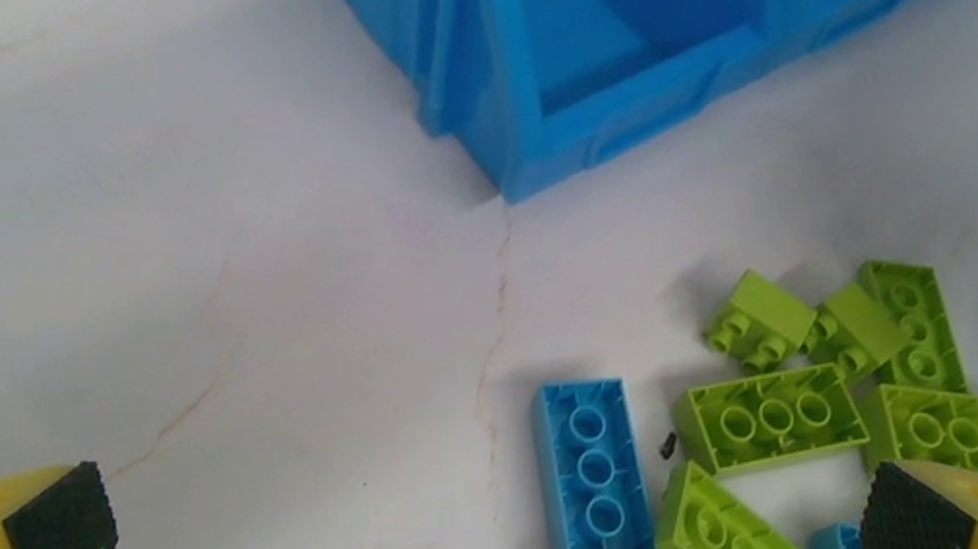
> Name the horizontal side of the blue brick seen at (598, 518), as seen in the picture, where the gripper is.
left
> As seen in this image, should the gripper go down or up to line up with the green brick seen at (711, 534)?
down
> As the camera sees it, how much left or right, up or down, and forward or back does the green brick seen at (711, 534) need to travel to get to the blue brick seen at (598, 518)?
3.7 cm left, 0.3 cm up and 0.6 cm forward
